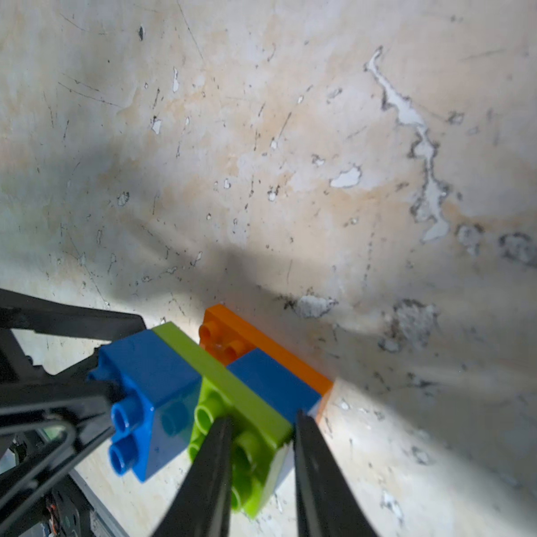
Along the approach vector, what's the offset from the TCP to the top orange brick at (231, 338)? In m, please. Roughly 0.037 meters
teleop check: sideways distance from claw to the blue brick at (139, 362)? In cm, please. Left 3.9 centimeters
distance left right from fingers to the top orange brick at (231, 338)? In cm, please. Left 1.0 centimeters
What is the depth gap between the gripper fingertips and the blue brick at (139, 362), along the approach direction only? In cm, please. Roughly 1.2 centimeters
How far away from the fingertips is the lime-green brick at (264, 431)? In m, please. Roughly 0.013 meters
